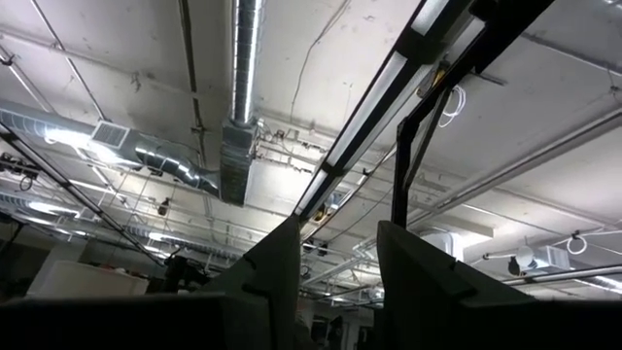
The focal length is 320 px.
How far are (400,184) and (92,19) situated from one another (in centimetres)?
268.8

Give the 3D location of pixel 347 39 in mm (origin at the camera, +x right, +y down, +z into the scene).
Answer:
(220, -908, 2053)

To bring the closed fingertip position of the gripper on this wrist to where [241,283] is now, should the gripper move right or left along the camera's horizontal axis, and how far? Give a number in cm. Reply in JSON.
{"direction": "left", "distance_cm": 2.4}

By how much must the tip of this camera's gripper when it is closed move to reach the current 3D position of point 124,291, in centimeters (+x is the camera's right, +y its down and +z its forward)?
(-32.5, 16.9, 41.0)

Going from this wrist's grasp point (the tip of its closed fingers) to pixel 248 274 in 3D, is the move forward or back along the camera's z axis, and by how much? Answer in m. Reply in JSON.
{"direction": "back", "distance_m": 0.043}

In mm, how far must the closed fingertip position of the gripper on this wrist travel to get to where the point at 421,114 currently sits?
867

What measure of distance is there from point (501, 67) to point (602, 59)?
1.642 feet

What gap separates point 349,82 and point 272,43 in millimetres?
614

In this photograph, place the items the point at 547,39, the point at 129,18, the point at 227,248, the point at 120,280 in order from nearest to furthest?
the point at 120,280 < the point at 547,39 < the point at 129,18 < the point at 227,248

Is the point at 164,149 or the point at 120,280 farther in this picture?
the point at 164,149

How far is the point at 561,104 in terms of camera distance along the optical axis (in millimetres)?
2075

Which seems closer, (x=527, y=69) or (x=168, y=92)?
(x=527, y=69)

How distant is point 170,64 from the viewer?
2549 millimetres

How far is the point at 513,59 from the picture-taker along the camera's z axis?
1.911m

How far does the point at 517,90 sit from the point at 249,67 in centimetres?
179.8

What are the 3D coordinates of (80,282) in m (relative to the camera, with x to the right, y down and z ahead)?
(-0.368, 0.164, 0.491)

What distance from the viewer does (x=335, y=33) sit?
2.036 meters

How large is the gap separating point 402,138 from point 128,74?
2.737 m

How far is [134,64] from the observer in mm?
2622

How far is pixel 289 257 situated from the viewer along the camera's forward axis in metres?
0.078

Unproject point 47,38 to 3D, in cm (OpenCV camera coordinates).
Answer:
(-217.8, -114.2, 254.4)

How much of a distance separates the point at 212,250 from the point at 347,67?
4.615m

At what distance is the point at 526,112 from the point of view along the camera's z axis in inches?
86.43

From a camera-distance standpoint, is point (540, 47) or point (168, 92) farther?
point (168, 92)

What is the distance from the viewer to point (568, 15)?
5.391 feet

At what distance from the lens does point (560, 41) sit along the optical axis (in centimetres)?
175.6

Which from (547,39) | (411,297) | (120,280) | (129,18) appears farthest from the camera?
(129,18)
